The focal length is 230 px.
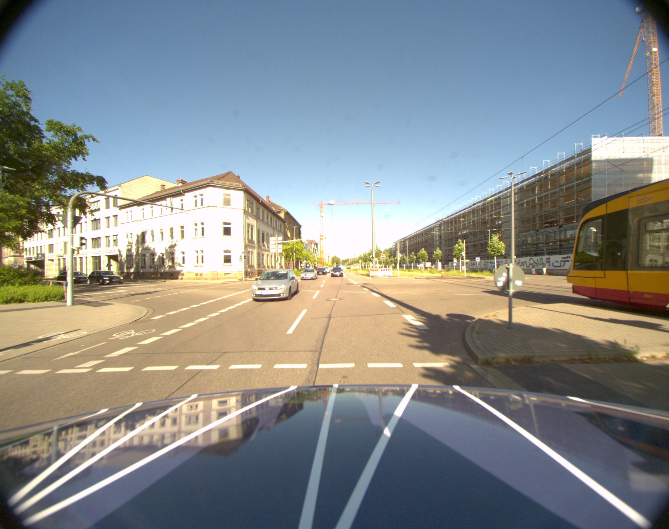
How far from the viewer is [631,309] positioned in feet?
19.4

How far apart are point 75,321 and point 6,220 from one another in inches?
445

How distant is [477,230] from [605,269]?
7508cm

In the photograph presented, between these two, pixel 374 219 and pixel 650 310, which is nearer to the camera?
pixel 650 310

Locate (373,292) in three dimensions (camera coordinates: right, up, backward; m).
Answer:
(2.32, -1.52, -14.32)

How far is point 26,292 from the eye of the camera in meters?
11.9

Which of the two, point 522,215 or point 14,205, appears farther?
point 522,215

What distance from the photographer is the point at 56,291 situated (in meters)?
12.4

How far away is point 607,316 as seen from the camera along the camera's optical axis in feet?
20.0

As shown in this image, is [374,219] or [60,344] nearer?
[60,344]

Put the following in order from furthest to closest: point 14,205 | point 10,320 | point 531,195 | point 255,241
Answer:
point 531,195 → point 255,241 → point 14,205 → point 10,320

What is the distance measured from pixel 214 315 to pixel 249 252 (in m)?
26.3

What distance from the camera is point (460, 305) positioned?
903cm

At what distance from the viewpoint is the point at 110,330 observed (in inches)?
274

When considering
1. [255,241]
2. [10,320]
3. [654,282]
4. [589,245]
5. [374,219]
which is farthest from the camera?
[255,241]

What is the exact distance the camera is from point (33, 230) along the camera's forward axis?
22757 millimetres

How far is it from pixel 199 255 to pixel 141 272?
15.2 metres

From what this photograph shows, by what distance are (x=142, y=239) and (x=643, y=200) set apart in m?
49.9

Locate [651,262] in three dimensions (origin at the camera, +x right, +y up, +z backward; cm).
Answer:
(757, 10, -564)

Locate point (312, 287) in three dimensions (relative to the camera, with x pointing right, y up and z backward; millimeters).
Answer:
(-1828, -1561, -18303)

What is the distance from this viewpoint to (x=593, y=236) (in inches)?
265

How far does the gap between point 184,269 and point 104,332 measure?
29.5m

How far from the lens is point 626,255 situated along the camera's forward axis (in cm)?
623
